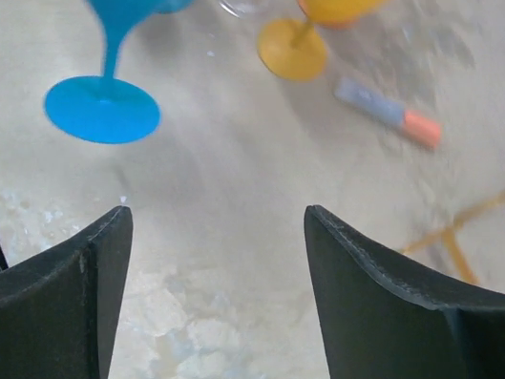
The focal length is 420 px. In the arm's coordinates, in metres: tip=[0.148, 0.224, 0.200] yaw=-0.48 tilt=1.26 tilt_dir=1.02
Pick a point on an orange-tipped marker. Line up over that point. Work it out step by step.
Orange-tipped marker: pixel (388, 114)
Where the gripper would land: (168, 273)
Error right in the picture: about 0.208 m
Error up in the picture: about 0.158 m
Picture right, in the arm's axes = (cos(yaw), sin(yaw)) = (cos(-0.48), sin(-0.48)) = (0.887, -0.462)
Picture up, in the arm's axes = (-sin(yaw), cos(yaw)) = (0.462, 0.887)
Move = error right * picture right + error up * picture up = 0.208 * (0.887, -0.462) + 0.158 * (0.462, 0.887) = (0.257, 0.044) m
Goal = tip + move = (0.148, 0.224) + (0.257, 0.044) = (0.405, 0.268) m
Distance to move = sqrt(0.257^2 + 0.044^2) = 0.261 m
Lined up to begin with (within 0.02 m)? 0.261 >= 0.02, so no
